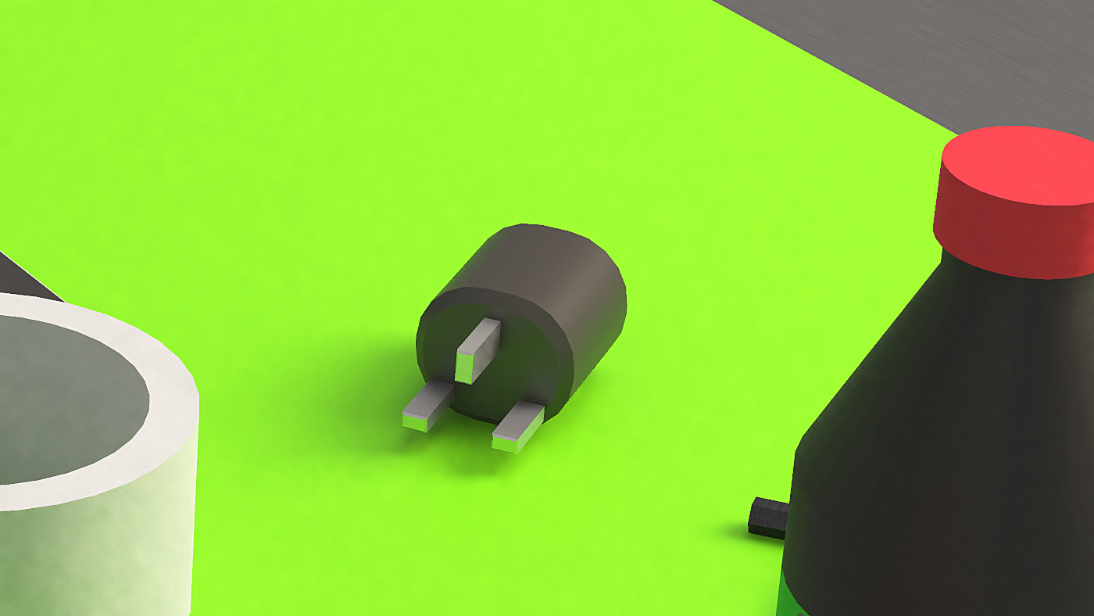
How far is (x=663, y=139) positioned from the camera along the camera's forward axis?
1.155m

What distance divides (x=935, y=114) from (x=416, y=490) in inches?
89.80

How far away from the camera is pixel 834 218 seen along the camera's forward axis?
1119 millimetres

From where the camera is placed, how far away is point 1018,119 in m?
3.229

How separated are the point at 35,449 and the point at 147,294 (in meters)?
0.113

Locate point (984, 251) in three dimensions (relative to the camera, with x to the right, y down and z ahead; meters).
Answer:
(0.070, -0.009, 0.687)

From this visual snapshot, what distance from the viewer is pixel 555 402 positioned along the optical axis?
99.6 centimetres

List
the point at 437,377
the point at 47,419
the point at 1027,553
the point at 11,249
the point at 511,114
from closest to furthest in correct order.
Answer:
the point at 1027,553 → the point at 47,419 → the point at 437,377 → the point at 11,249 → the point at 511,114

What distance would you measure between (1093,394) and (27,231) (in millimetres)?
442

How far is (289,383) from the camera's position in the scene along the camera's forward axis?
101.6cm

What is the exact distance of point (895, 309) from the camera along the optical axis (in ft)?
3.527

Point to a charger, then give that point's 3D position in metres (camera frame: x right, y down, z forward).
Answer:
(517, 331), at (-0.007, 0.005, 0.990)

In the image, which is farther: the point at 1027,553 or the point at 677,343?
the point at 677,343

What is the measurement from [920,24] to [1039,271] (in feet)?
8.891

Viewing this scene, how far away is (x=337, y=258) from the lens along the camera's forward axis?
1.077m

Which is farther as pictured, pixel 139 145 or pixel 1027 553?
pixel 139 145

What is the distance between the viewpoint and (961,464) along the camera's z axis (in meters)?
0.692

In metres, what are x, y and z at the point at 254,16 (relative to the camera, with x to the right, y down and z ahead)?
(-0.082, -0.082, 1.209)
